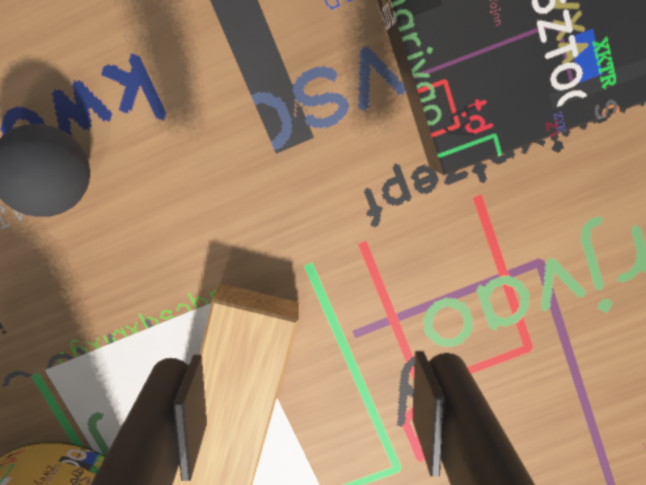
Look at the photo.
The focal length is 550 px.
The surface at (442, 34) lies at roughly 0.164 m from the camera.
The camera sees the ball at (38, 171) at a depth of 0.163 m.
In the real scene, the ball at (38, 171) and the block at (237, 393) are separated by 0.099 m, point to point.
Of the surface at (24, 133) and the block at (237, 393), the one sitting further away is the block at (237, 393).
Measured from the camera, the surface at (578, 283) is 0.209 m away.
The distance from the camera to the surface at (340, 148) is 0.193 m.
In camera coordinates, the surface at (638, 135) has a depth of 0.196 m.
